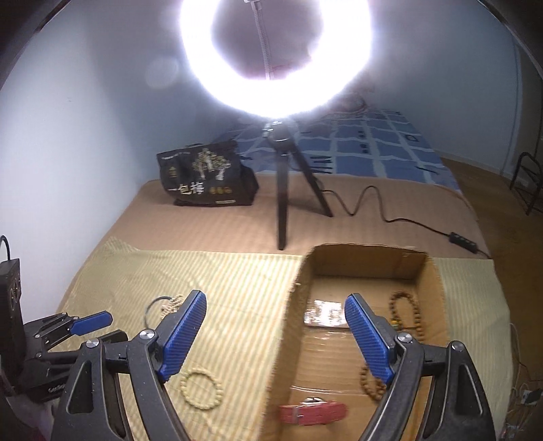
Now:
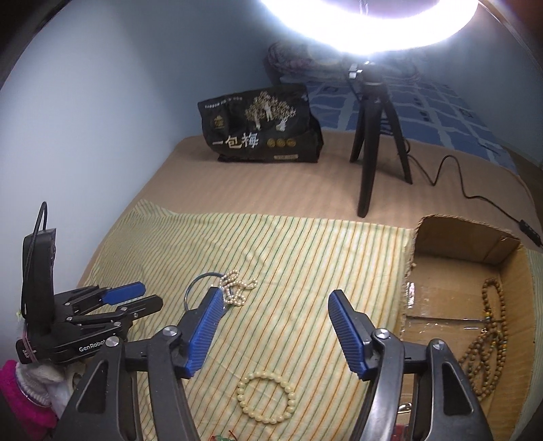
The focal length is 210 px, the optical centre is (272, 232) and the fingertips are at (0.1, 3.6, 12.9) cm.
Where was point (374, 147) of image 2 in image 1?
[284, 192]
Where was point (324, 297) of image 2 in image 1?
[244, 312]
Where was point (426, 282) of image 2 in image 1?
[328, 299]
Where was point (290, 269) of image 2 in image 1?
[219, 292]
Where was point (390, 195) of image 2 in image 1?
[308, 229]
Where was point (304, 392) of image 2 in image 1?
[228, 384]
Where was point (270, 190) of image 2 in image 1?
[211, 231]
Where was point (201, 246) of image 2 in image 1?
[157, 276]
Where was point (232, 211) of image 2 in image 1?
[181, 249]
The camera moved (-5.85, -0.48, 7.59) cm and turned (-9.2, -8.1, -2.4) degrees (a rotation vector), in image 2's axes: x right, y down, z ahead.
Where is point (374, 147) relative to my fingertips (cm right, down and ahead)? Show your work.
Match in image 1: (284, 192)
Lens distortion: too large to triangulate
Estimated depth ≈ 21.1 cm
Right of the camera ≈ 12.0 cm
Down from the camera ≈ -10.0 cm
From the fingertips = (right, down, depth) − fingertips = (12.0, -10.0, 21.1) − (0.1, 3.6, 12.9) = (11.9, -13.6, 8.2) cm
Between the fingers? no
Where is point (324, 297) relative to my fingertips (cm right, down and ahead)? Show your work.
Match in image 1: (244, 312)
Lens distortion: too large to triangulate
Estimated depth ≈ 20.7 cm
Right of the camera ≈ 5.4 cm
Down from the camera ≈ 6.8 cm
From the fingertips = (right, down, depth) − fingertips = (5.4, 6.8, 20.7) − (0.1, 3.6, 12.9) = (5.3, 3.2, 7.8) cm
Between the fingers? no
